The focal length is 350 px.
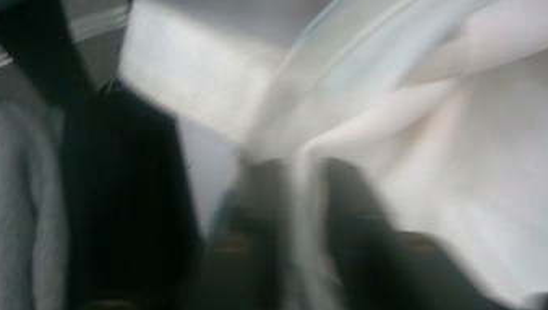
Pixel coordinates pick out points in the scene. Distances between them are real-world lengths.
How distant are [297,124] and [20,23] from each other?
327 mm

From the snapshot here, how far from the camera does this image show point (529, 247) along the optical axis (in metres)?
0.143

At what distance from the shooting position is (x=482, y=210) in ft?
0.483

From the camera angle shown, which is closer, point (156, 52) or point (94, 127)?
point (156, 52)

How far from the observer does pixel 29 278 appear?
0.625ft

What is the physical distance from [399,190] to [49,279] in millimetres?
195

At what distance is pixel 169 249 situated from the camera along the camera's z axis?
0.750 feet

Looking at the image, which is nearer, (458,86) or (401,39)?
(401,39)

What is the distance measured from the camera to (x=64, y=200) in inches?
9.12

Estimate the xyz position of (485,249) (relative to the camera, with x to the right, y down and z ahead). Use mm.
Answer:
(83, 37, 136)

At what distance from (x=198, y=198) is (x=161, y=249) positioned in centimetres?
8.3

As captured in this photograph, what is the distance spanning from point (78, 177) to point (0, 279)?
3.54 inches

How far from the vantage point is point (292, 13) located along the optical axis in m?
0.215

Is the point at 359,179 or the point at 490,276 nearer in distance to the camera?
the point at 359,179

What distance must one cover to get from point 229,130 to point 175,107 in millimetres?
31

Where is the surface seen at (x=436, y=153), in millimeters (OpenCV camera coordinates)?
(69, -1, 150)

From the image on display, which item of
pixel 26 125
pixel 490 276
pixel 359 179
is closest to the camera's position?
pixel 359 179

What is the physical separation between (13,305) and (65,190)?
0.283 feet

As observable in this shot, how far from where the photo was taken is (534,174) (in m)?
0.153

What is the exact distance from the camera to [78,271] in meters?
0.215

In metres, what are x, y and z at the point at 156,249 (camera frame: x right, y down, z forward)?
(-0.077, 0.062, 0.229)

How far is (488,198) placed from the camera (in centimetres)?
15.1

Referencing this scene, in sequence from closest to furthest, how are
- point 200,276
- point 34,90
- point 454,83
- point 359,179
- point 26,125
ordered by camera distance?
point 200,276 < point 359,179 < point 454,83 < point 26,125 < point 34,90
